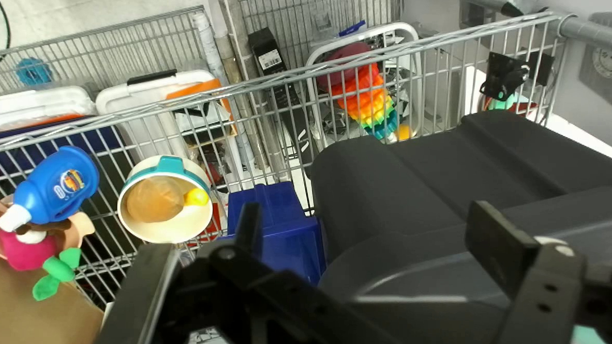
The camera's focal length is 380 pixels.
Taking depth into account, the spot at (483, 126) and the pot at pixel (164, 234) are 50.0 cm apart.
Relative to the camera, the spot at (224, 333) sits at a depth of 11.2 cm.
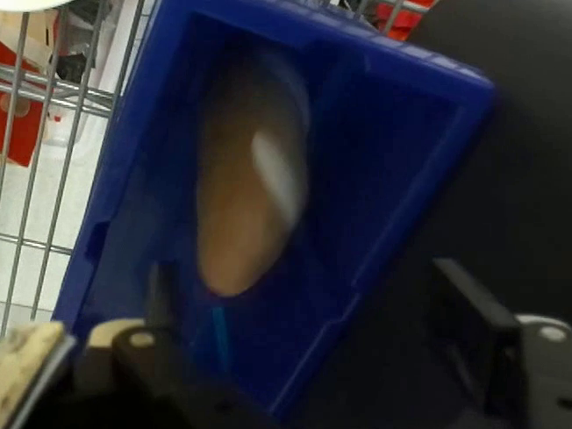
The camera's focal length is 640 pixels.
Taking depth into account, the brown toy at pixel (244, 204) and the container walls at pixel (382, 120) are 7.6 cm apart.
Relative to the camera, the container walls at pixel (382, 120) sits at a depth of 30.1 cm.
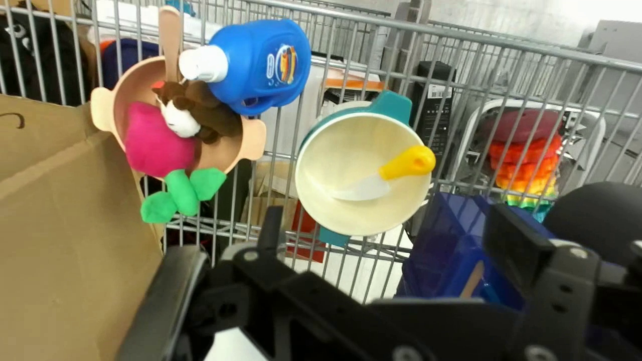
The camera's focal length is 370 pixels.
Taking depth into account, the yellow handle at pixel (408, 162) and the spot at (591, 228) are 19.3 cm apart.
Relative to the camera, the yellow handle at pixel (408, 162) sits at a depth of 31.8 cm.
